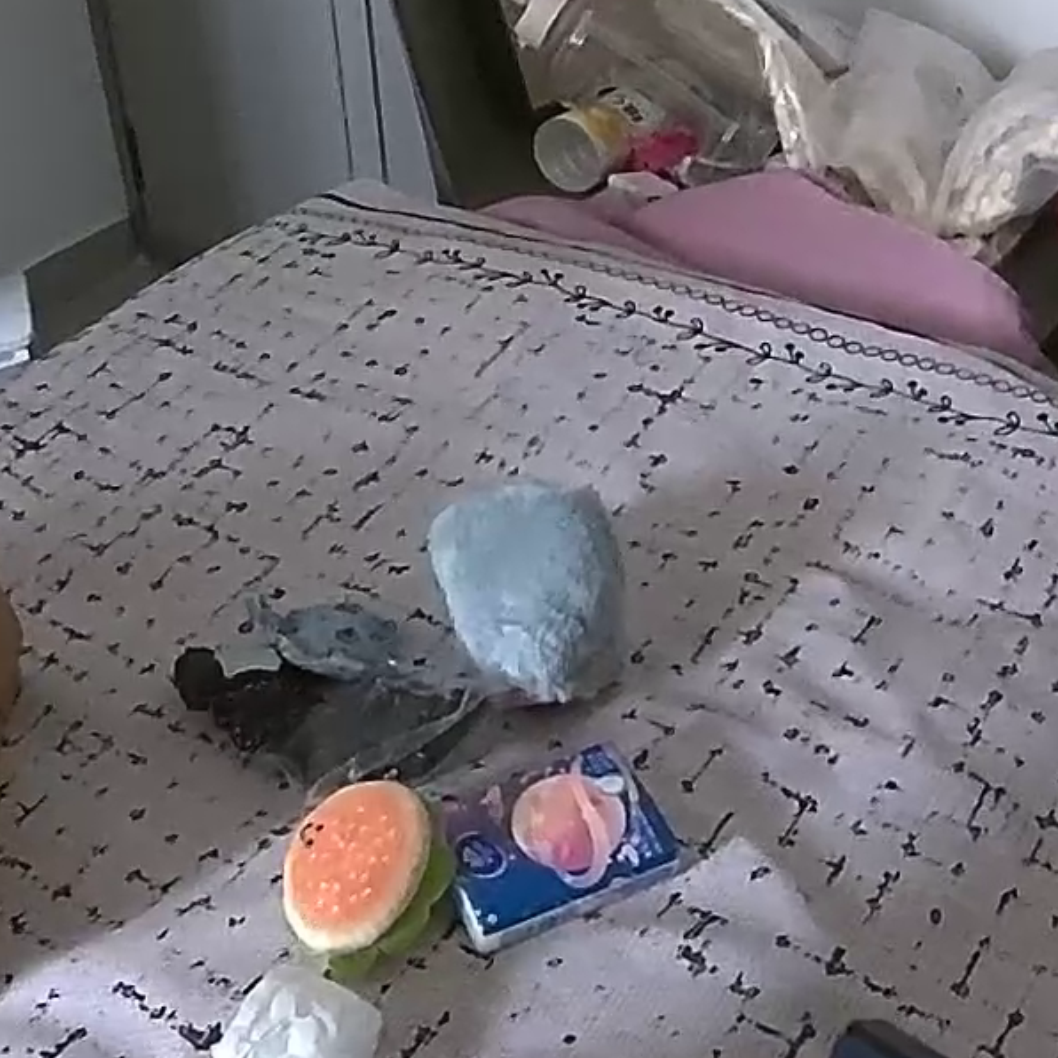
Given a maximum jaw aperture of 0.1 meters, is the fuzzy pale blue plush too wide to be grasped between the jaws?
nope

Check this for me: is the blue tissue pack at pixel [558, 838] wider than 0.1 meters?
nope

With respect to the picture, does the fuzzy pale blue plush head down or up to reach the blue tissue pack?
down

